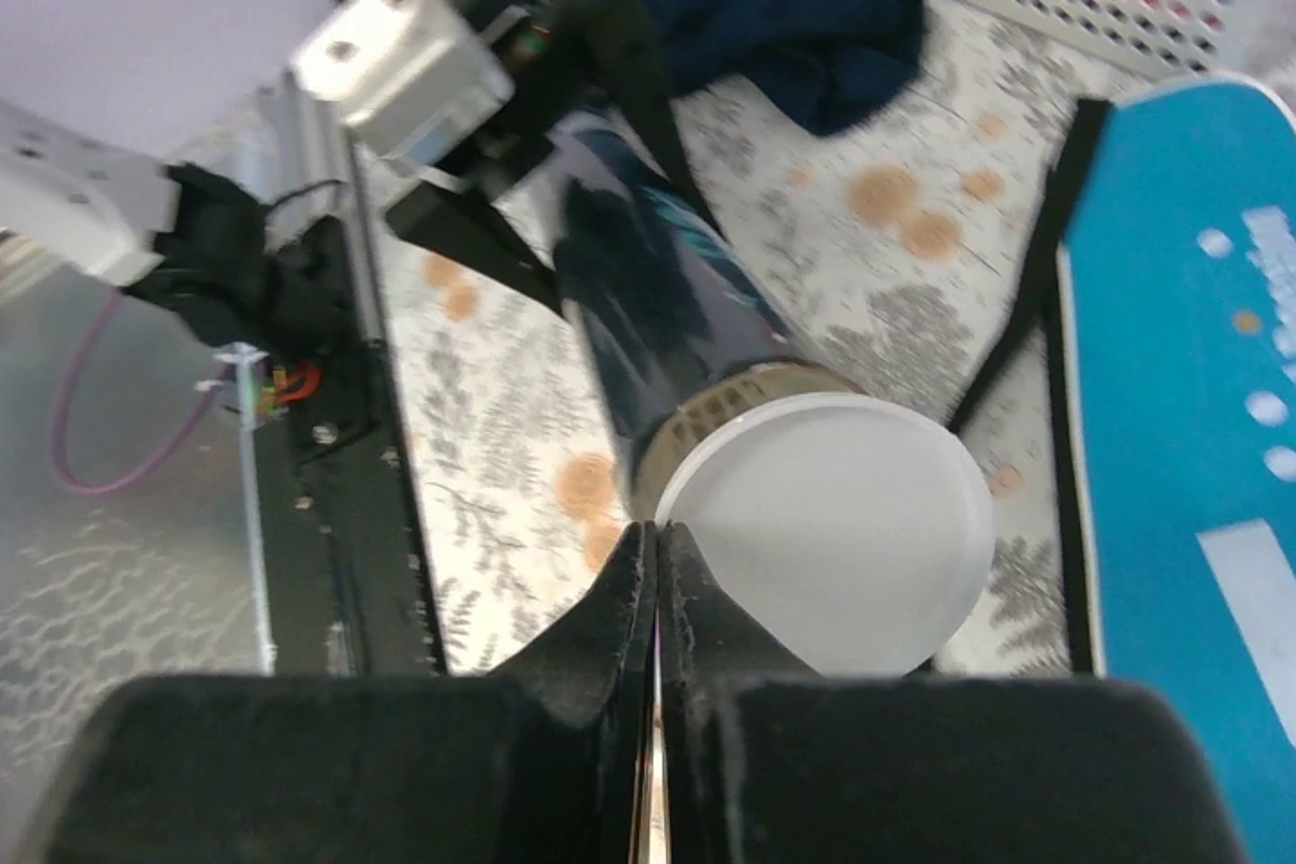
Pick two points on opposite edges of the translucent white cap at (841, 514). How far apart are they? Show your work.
True span ≈ 5.5 cm
Endpoints: (743, 416), (955, 629)
Span in the image = sqrt((955 - 743)^2 + (629 - 416)^2) = 301 px
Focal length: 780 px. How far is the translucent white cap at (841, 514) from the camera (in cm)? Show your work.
Depth = focal length * true span / span in the image = 780 * 5.5 / 301 = 14.3 cm
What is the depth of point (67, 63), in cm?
64.7
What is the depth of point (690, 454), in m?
0.140
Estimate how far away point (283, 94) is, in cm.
70.1
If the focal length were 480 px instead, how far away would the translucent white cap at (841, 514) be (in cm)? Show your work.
Depth = focal length * true span / span in the image = 480 * 5.5 / 301 = 8.8 cm
